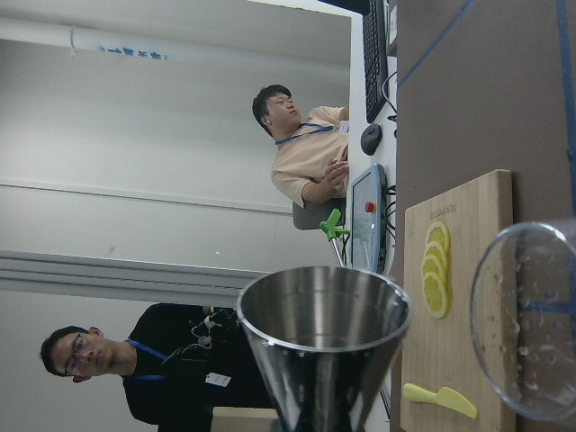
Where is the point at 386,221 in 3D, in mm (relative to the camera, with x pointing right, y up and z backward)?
(244, -9, -1039)

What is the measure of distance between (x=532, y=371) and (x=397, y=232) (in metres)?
0.598

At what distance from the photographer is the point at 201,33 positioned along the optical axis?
235.6 centimetres

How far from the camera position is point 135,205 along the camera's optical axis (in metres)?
2.521

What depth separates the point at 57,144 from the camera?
2498 mm

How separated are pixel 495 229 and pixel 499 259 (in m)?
0.319

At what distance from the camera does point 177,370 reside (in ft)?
4.013

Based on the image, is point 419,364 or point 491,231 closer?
point 491,231

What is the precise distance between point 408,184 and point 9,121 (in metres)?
2.606

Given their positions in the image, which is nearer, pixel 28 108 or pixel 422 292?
pixel 422 292

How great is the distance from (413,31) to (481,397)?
2.003 ft

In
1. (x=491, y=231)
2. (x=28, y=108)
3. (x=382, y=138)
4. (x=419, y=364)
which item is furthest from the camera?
(x=28, y=108)

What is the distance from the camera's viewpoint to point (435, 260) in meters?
0.544

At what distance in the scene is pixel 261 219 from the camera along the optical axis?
2.639 metres

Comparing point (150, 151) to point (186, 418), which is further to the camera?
point (150, 151)

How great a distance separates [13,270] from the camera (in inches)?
24.83

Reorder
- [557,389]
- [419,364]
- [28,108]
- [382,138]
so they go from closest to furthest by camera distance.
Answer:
[557,389], [419,364], [382,138], [28,108]

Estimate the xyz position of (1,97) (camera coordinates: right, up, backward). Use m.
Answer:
(-1.713, 0.721, -2.484)

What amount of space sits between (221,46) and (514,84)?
2.217 meters

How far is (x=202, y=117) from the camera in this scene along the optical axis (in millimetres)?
2664

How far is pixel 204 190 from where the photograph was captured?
8.551 ft

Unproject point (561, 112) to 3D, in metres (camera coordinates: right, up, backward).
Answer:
(0.256, 0.100, -0.391)

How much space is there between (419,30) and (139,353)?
149.2cm
